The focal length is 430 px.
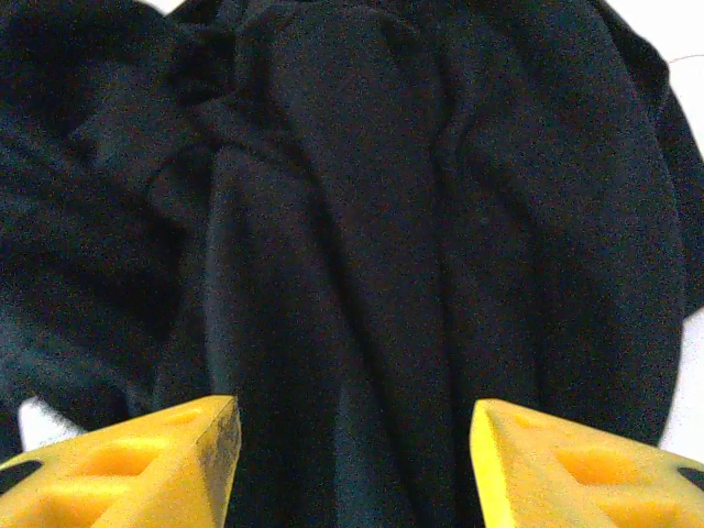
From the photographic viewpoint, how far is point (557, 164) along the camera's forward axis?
175 millimetres

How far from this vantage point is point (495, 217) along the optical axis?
17.9 centimetres

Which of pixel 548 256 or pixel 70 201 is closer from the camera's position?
pixel 70 201

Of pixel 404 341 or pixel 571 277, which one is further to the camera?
pixel 571 277

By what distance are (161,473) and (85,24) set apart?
0.162 meters

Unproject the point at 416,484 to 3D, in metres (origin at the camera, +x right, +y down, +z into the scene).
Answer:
(0.021, 0.069, 0.134)

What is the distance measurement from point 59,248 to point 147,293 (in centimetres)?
3.1

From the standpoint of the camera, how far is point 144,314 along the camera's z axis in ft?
0.505

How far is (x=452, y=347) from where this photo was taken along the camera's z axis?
0.156 meters

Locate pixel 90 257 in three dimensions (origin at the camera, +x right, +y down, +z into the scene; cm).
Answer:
(-8.7, -0.2, 14.5)

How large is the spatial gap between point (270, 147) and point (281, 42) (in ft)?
0.172

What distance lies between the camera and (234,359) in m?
0.133

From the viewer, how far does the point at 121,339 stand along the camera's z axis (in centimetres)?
14.6

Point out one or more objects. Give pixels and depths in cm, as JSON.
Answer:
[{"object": "gap itself", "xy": [353, 424], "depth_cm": 13.1}]

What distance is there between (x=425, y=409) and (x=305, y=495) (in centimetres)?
4.6

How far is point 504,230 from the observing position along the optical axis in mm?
176

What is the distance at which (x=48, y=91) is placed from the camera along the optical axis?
0.492 ft

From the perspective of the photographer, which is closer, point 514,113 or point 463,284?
point 463,284
